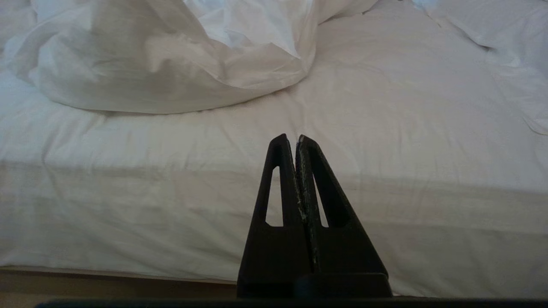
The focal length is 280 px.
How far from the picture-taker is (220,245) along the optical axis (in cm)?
39.9

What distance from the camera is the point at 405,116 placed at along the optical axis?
388 mm

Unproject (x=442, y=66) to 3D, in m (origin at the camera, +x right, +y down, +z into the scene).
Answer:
(0.315, -0.168, 0.518)

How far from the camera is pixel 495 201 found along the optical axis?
31.8cm

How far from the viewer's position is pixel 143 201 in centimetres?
37.8

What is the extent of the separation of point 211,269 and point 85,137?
0.890 feet

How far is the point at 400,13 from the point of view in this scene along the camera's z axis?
84.0cm

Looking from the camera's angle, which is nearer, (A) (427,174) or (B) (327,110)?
(A) (427,174)

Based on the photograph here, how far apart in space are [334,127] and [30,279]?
24.08 inches

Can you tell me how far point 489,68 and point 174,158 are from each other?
56.1cm

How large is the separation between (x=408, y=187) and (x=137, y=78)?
348 mm

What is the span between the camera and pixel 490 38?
560mm

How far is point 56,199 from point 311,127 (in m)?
0.379

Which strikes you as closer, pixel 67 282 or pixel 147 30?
pixel 147 30

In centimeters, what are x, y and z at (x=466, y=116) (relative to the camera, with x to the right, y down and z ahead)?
(26.9, -5.4, 38.5)

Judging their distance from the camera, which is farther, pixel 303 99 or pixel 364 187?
pixel 303 99

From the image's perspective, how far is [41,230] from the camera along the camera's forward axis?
434 millimetres

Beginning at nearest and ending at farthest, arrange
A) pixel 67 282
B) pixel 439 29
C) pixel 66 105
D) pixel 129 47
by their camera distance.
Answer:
pixel 129 47 → pixel 66 105 → pixel 67 282 → pixel 439 29

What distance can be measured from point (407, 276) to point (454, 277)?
0.061 metres

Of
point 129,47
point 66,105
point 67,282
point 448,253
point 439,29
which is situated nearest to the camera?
point 129,47

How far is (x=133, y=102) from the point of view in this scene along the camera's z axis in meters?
0.375

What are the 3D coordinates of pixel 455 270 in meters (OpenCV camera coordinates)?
(0.243, 0.156, 0.369)

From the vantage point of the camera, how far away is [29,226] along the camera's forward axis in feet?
1.416
